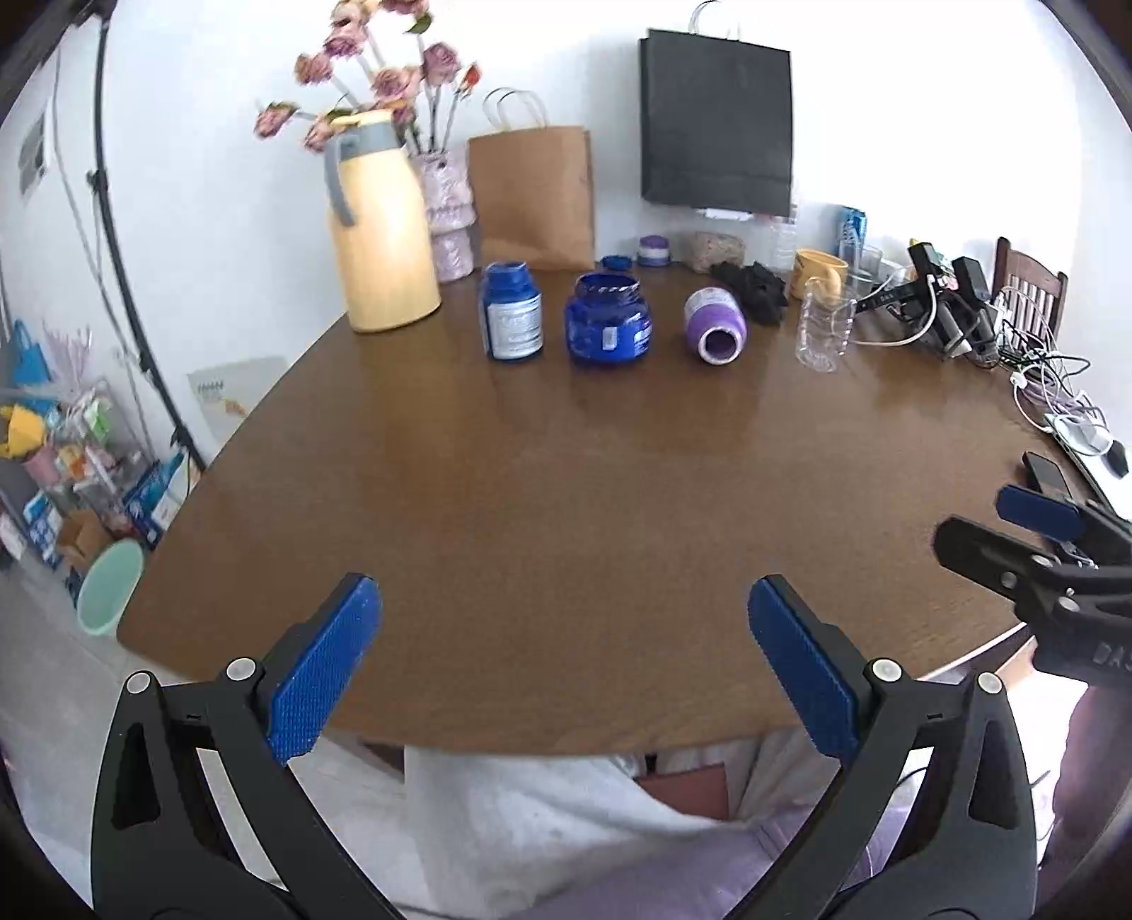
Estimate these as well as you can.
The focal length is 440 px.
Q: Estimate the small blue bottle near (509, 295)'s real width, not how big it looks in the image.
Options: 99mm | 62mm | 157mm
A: 62mm
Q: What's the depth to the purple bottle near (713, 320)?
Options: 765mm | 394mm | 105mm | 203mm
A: 394mm
